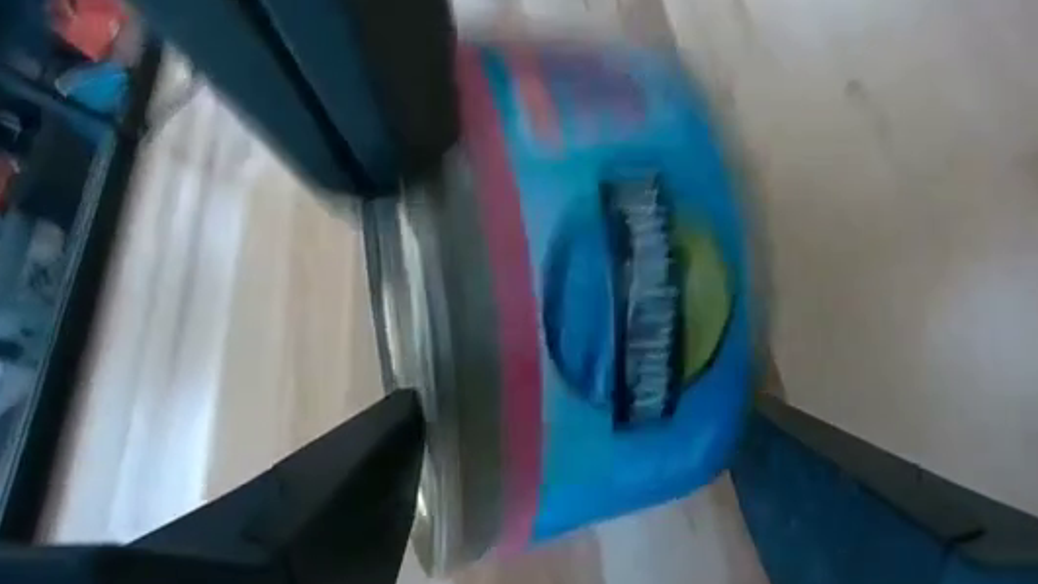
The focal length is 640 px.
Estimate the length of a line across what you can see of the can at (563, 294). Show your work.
Physical size ≈ 7.4 cm
Opposite edges: (532, 43), (592, 522)
Size in the image = √((592 − 532)² + (522 − 43)²) = 483 px
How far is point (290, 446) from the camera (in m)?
0.22
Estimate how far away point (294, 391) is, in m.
0.23
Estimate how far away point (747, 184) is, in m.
0.14
